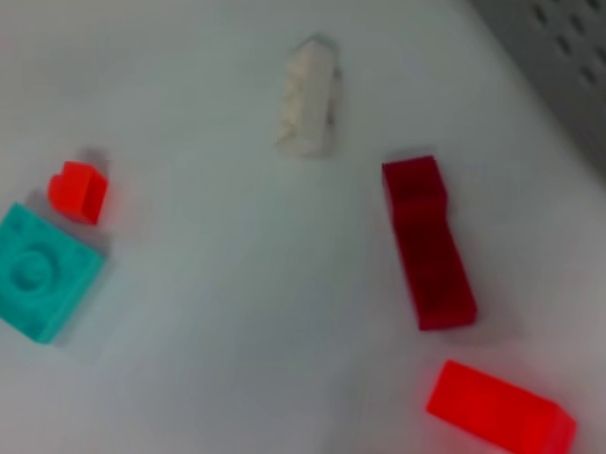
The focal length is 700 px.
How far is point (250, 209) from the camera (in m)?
0.22
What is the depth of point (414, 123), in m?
0.22
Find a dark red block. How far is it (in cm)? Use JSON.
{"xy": [429, 241], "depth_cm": 20.2}
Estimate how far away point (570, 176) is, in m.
0.21
